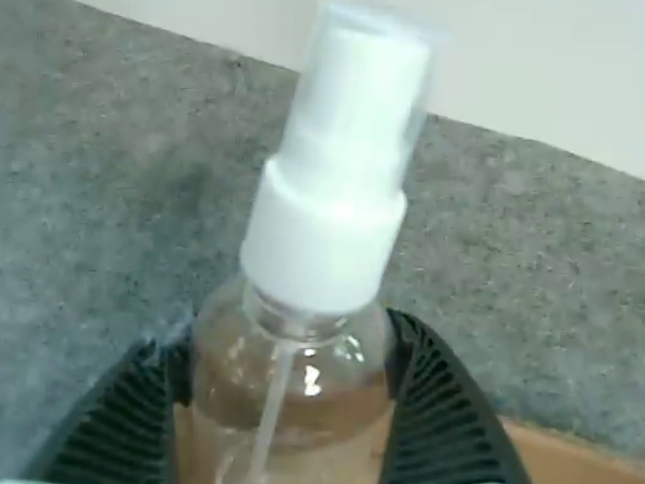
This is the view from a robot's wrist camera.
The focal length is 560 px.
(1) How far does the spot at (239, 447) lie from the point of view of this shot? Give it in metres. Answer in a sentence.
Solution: Along the camera's viewing axis, the spot at (239, 447) is 0.11 m out.
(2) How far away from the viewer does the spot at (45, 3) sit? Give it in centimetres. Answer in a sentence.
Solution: From the viewpoint of this photo, the spot at (45, 3) is 31 cm away.
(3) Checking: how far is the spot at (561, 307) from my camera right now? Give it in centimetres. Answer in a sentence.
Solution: From the lens, the spot at (561, 307) is about 22 cm away.
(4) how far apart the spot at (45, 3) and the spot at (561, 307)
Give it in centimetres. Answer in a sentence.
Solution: The actual distance between the spot at (45, 3) and the spot at (561, 307) is close to 31 cm.
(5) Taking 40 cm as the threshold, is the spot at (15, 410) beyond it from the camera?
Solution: no
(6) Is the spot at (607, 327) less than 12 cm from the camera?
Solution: no
